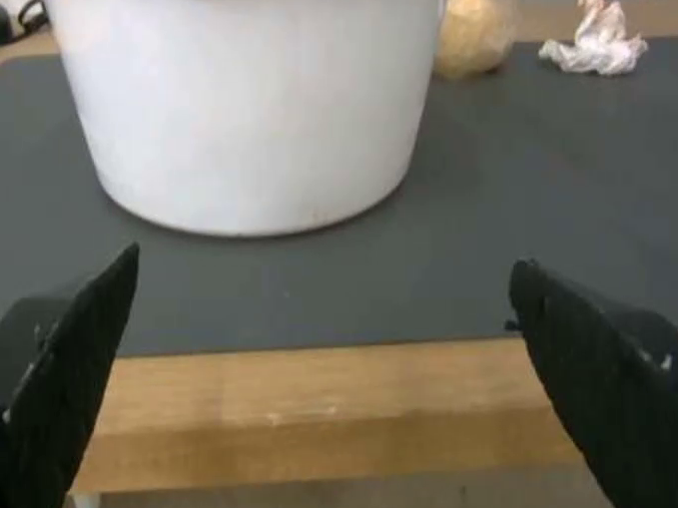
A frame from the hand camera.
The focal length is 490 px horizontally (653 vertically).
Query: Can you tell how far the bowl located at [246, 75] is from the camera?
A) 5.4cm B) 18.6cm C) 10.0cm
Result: B
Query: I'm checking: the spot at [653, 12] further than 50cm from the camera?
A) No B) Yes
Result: B
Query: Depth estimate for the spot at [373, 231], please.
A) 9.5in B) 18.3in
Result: A
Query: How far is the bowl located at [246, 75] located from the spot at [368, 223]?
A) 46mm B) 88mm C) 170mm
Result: B
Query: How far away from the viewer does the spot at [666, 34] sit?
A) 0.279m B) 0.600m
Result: B
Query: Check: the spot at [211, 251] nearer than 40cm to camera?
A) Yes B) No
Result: A
